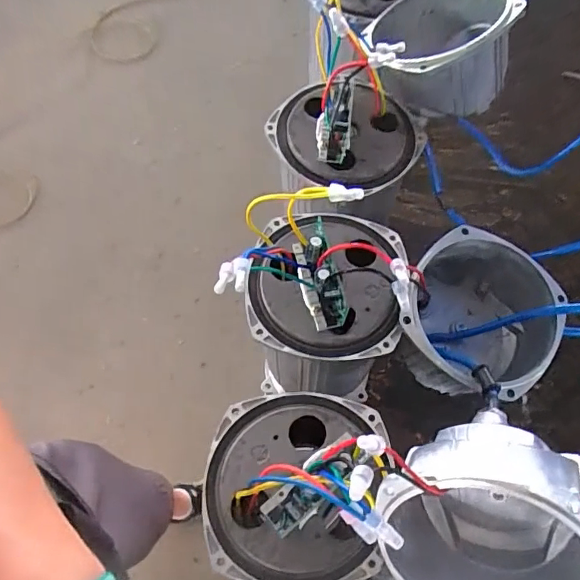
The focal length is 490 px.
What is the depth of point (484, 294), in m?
0.388
